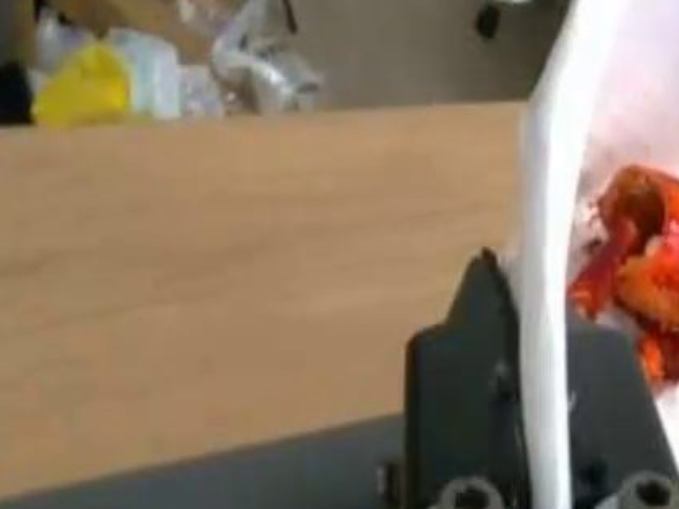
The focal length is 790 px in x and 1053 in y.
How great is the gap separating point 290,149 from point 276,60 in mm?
1228

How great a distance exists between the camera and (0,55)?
946 millimetres

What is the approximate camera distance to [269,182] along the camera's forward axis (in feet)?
2.289

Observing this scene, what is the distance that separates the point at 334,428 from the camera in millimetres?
582

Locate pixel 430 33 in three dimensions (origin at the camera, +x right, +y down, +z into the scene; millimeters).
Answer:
(266, -475, 2276)

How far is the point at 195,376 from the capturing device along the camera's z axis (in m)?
0.585

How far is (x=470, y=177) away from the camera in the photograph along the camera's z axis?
2.471 feet

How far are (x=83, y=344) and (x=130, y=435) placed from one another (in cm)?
6.6

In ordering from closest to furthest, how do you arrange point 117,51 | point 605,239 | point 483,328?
1. point 483,328
2. point 605,239
3. point 117,51

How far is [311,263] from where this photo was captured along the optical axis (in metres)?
0.659

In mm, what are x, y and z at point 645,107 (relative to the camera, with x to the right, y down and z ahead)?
(84, -31, 211)

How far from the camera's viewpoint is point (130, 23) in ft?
5.682

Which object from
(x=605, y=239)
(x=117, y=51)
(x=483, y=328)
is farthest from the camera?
(x=117, y=51)

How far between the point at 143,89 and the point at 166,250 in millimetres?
1016

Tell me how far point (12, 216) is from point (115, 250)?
0.078 metres

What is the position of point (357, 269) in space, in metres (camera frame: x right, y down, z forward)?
(0.017, 0.010, 0.665)

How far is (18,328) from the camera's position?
1.903 ft

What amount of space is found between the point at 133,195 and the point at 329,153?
0.174 m

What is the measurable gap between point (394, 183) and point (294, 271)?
0.129 meters

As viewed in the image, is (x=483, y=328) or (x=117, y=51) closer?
(x=483, y=328)

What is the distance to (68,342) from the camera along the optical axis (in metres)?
0.581
